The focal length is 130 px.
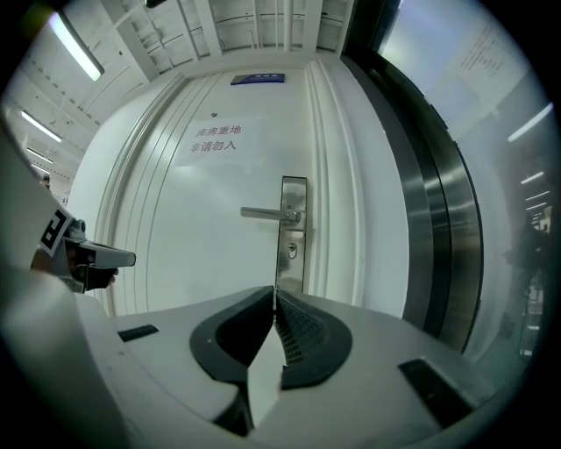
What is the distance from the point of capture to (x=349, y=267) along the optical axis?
274mm

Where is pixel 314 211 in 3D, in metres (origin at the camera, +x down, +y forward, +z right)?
(-0.032, 0.341, 0.092)

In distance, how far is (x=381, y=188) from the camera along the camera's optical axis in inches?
13.05

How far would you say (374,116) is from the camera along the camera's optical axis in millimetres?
404

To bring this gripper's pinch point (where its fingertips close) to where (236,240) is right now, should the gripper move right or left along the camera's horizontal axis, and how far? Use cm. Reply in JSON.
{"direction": "left", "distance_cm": 10.8}

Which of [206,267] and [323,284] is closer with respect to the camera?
[323,284]

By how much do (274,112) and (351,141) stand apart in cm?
31.9

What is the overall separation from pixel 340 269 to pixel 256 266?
0.674 feet

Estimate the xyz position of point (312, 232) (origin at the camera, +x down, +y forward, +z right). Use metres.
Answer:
(0.023, 0.334, 0.085)

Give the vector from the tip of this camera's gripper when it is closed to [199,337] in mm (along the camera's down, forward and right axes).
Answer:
(-5, -66, -27)

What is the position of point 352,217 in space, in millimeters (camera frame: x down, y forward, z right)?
(-14, 293, 176)

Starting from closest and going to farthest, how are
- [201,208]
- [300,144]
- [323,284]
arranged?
[323,284]
[201,208]
[300,144]

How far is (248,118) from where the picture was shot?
426 millimetres

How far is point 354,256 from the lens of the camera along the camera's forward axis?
0.275 metres

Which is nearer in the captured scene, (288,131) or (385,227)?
(385,227)

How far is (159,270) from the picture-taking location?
0.321 metres

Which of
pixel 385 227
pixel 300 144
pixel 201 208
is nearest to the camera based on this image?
pixel 385 227

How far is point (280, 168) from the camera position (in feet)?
1.248

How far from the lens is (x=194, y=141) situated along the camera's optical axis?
410 millimetres

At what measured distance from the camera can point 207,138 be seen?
1.349 feet

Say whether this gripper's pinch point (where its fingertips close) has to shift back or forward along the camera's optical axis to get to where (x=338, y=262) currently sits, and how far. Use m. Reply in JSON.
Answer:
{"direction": "forward", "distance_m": 0.177}

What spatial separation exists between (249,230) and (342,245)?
236 mm

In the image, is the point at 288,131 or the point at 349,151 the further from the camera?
the point at 288,131

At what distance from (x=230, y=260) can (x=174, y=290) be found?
0.694 feet

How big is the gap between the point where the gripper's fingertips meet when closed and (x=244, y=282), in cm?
25.0

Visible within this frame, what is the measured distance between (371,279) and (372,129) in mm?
533

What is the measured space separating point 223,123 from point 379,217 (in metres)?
0.635
